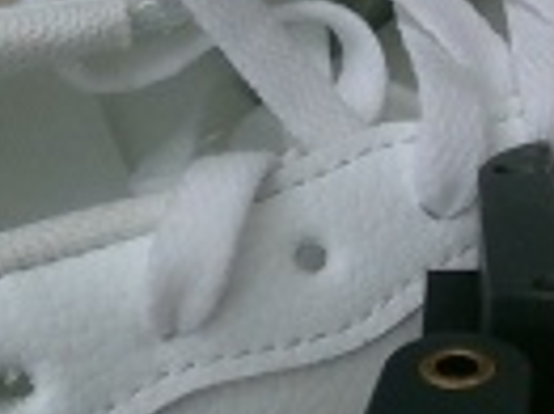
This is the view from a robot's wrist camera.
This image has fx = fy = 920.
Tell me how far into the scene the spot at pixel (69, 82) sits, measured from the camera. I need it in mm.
It's 112 millimetres away.
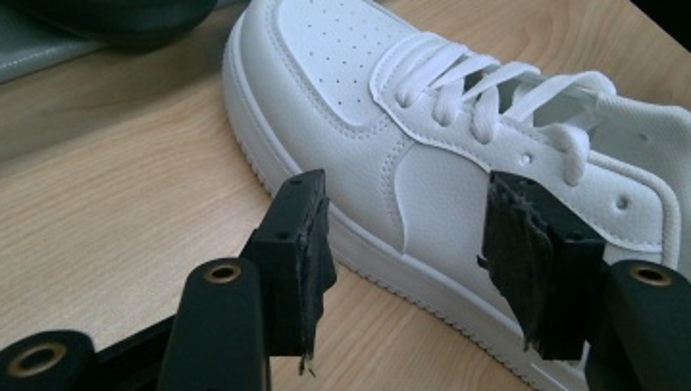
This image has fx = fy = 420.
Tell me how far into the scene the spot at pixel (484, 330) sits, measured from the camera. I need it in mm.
It's 178 millimetres away.
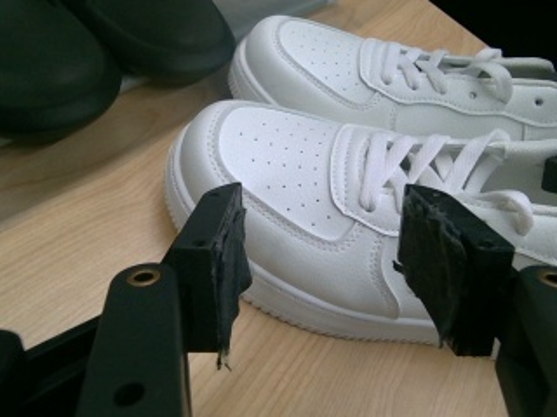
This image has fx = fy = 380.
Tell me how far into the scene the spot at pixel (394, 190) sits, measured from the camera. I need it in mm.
It's 166 millimetres away.
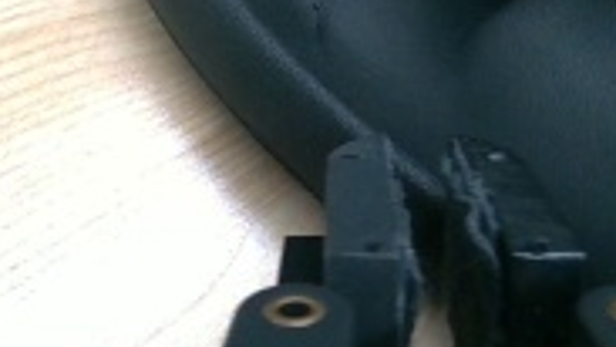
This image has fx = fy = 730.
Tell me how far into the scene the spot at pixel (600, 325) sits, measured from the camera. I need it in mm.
It's 68 millimetres away.
